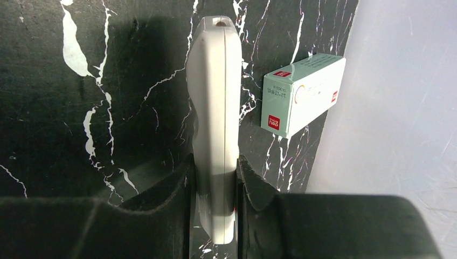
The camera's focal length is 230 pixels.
- What's the fingertip-to-target distance if the target is the small box at [300, 86]?
- 10.4 cm
